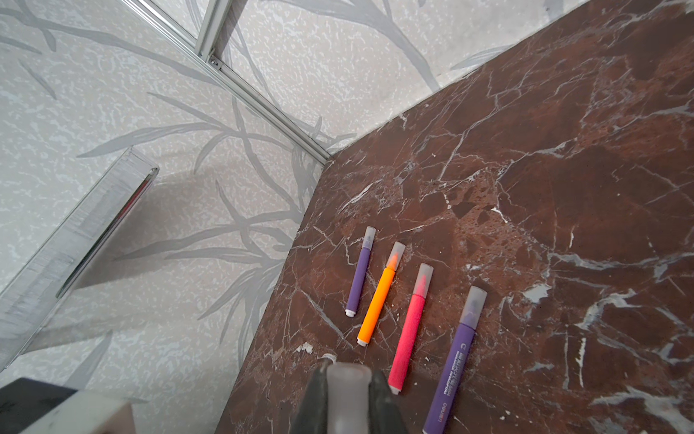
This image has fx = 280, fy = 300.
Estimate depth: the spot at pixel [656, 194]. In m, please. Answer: 0.215
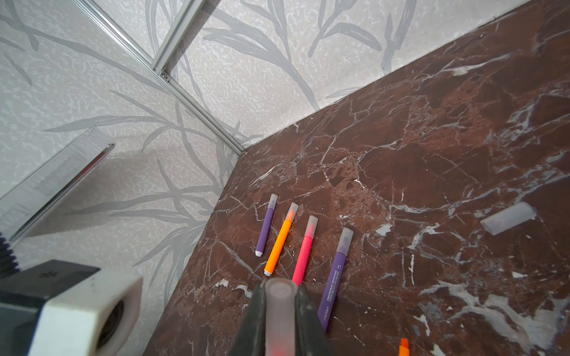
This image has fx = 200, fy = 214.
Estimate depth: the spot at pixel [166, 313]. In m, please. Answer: 0.514
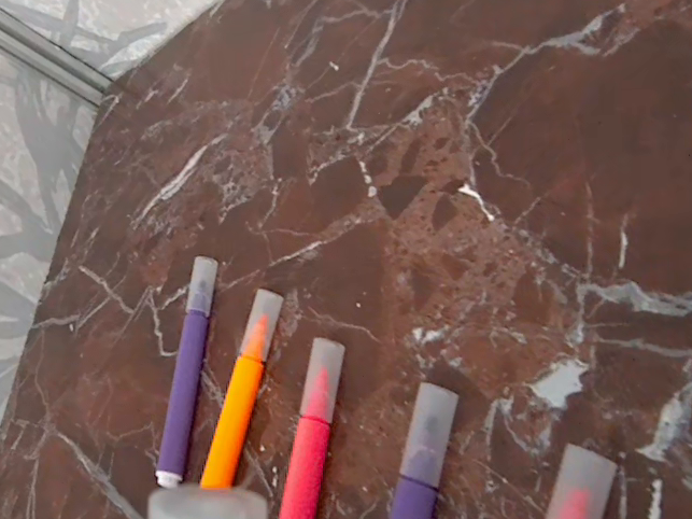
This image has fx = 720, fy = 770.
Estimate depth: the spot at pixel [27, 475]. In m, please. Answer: 0.570
